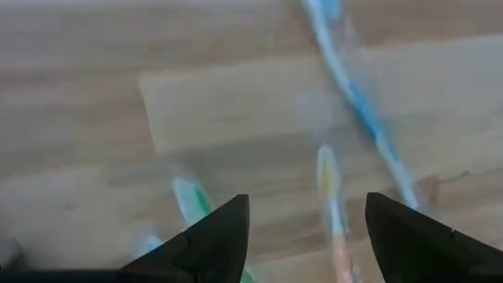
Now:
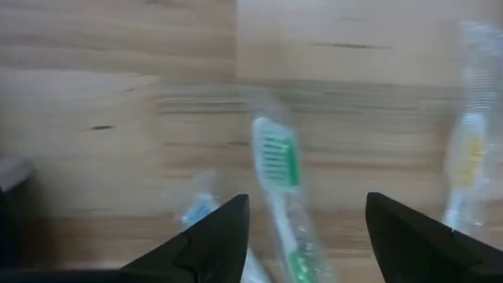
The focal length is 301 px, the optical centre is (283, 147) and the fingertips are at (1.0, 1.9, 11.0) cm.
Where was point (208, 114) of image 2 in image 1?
[141, 182]
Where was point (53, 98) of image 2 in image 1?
[30, 194]
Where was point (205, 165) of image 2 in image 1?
[147, 216]
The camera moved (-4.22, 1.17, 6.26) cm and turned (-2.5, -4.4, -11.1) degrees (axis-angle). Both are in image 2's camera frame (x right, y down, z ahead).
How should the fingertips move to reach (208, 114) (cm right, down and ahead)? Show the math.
Same point in image 1: (141, 182)
Lens distortion: small
Without the rotation = (141, 182) rotated by (2.5, 4.4, 11.1) degrees = (166, 143)
Disparity in x = 166 - 208 = -42 px
Pixels from centre = 166 - 283 = -117 px
Depth = (focal length * move right - pixels from centre * move ahead) / disparity = (301 * (-4.22) - (-117) * 6.26) / (-42) = (-1270.22 - (-732.42)) / (-42) = -537.8 / (-42) = 12.8 cm
Right of the camera = (x - centre x) * depth / focal length = (208 - 283) * 12.8 / 301 = -3.2 cm
Down from the camera = (y - centre y) * depth / focal length = (114 - 147) * 12.8 / 301 = -1.4 cm
Offset = (right, down, depth) - fingertips = (-3.2, -1.4, 12.8) - (1.0, 1.9, 11.0) = (-4.2, -3.3, 1.8) cm
Would the fingertips close on that exact spot? no
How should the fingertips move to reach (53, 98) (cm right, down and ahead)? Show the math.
Same point in image 1: (30, 194)
Lens distortion: small
Without the rotation = (30, 194) rotated by (2.5, 4.4, 11.1) degrees = (65, 134)
Disparity in y = 134 - 98 = 36 px
Pixels from centre = 134 - 147 = -13 px
Depth = (focal length * move down - pixels from centre * move ahead) / disparity = (301 * 1.17 - (-13) * 6.26) / 36 = (352.17 - (-81.38)) / 36 = 433.55 / 36 = 12.0 cm
Right of the camera ~ -9.4 cm
Down from the camera ~ -2.0 cm
Offset = (right, down, depth) - fingertips = (-9.4, -2.0, 12.0) - (1.0, 1.9, 11.0) = (-10.4, -3.9, 1.0) cm
Would the fingertips close on that exact spot? no
